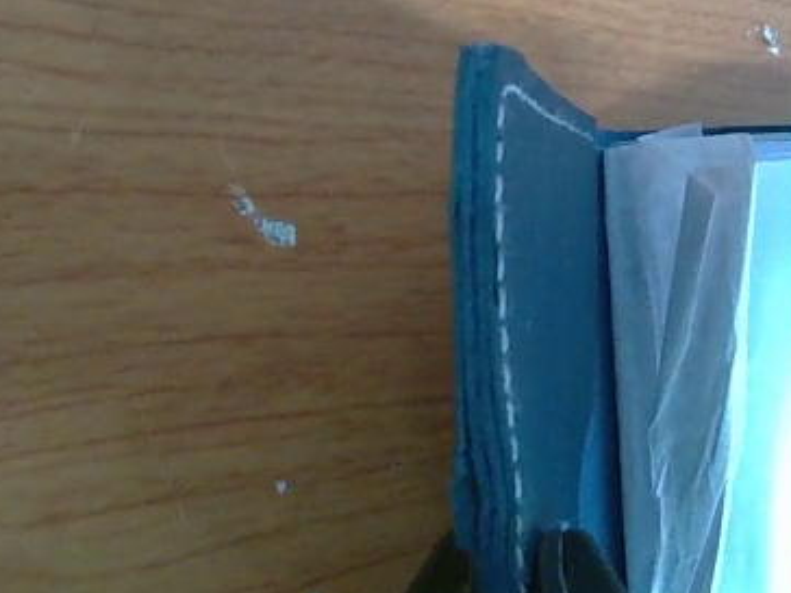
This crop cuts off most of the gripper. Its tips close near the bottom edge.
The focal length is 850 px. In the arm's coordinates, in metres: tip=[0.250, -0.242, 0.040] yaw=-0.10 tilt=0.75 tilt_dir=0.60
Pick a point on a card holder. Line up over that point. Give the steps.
Card holder: at (533, 320)
Spot straight below the gripper: (386, 526)
Error right in the picture ≈ -0.001 m
Error up in the picture ≈ 0.030 m
Picture right, in the arm's axes = (cos(yaw), sin(yaw)) = (cos(-0.10), sin(-0.10)) = (0.995, -0.100)
Picture up, in the arm's axes = (-sin(yaw), cos(yaw)) = (0.100, 0.995)
Move = error right × picture right + error up × picture up = -0.001 × (0.995, -0.100) + 0.030 × (0.100, 0.995) = (0.002, 0.030) m
New position = tip + move = (0.250, -0.242) + (0.002, 0.030) = (0.252, -0.212) m
Length of the move = √(0.002² + 0.030²) = 0.030 m
Lined up before moving (within 0.02 m)? 0.030 ≥ 0.02, so no
